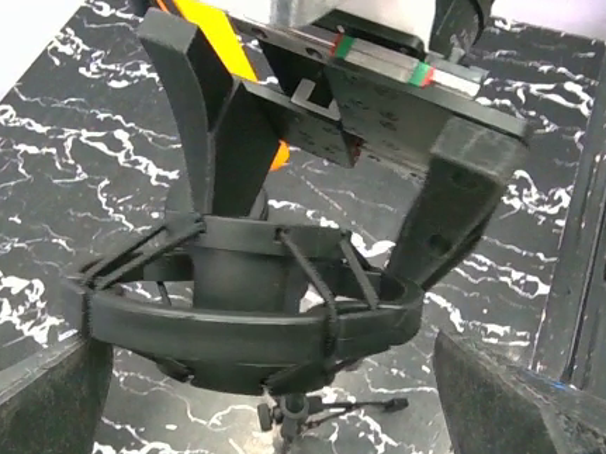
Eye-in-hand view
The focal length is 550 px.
<question>Looking at this photo, is pixel <522, 312> or pixel <539, 59> farther from where the picture was taken?</question>
<answer>Pixel <539, 59></answer>
<question>I'm checking: pixel <124, 381> further than 30 centimetres from the camera?</question>
<answer>Yep</answer>
<question>What is the Euclidean distance between pixel <522, 312> and pixel <272, 352>, in centimeters?</question>
<answer>49.4 centimetres</answer>
<question>How far back from the lens is pixel <225, 18>, in centimeters?</question>
<answer>35.7 centimetres</answer>
